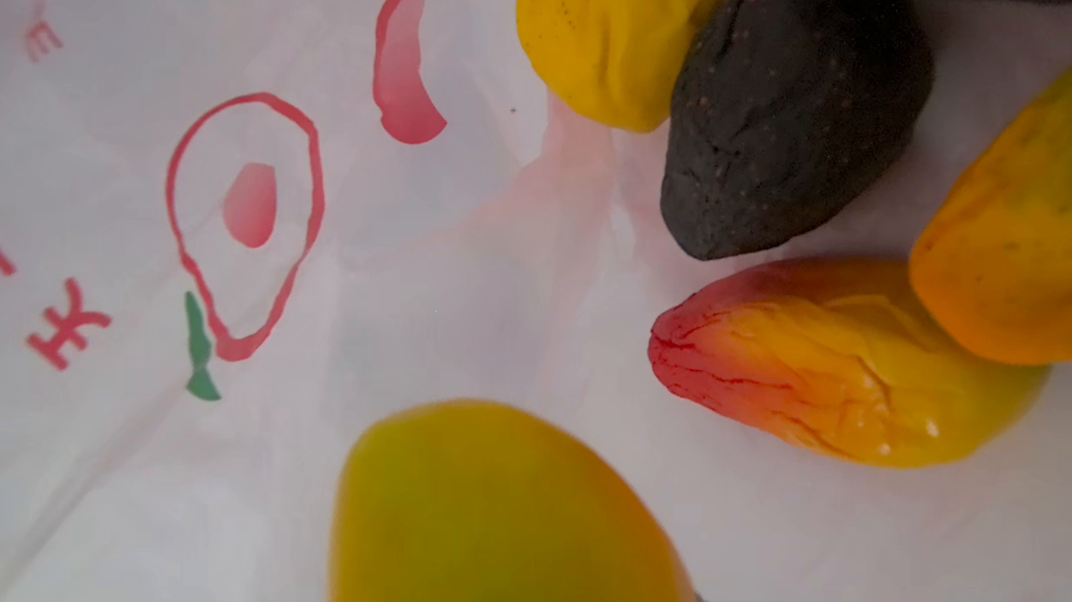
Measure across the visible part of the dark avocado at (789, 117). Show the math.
Real size ≈ 5.1 cm
Edges: (702, 29), (863, 191)
Size in pixels = √((863 − 702)² + (191 − 29)²) = 228 px
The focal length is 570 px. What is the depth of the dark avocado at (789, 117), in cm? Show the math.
Depth = focal length × real size / size in pixels = 570 × 5.1 / 228 = 12.8 cm
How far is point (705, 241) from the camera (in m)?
0.169
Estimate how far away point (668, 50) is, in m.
0.150
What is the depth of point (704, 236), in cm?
16.6
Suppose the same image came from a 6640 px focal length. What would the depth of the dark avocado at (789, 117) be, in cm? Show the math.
Depth = focal length × real size / size in pixels = 6640 × 5.1 / 228 = 148.5 cm
